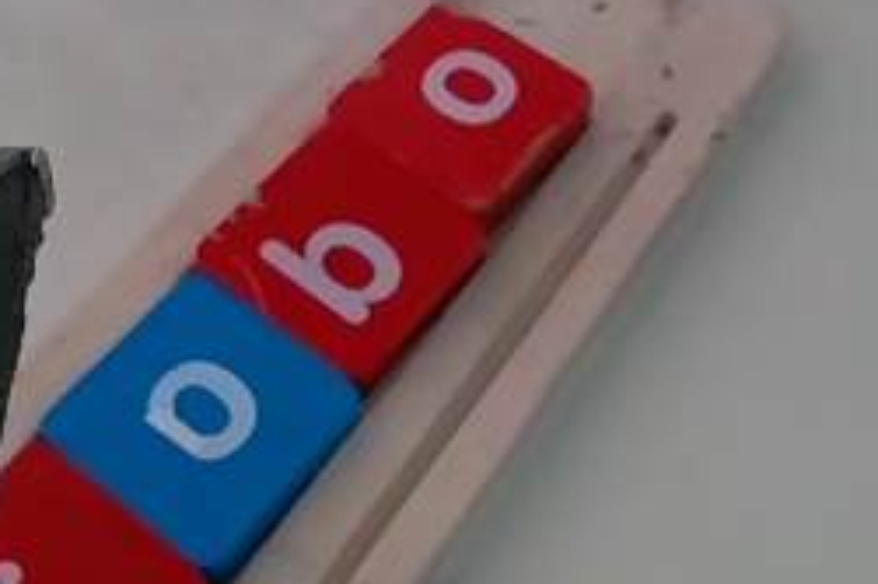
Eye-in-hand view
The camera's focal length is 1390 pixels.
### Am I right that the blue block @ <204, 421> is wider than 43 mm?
No

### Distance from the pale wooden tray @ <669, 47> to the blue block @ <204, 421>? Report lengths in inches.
I'd say 4.0 in.

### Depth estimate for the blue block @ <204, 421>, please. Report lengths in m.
The camera is 0.185 m from the blue block @ <204, 421>.

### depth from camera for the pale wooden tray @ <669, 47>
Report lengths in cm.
About 23.6 cm from the camera.

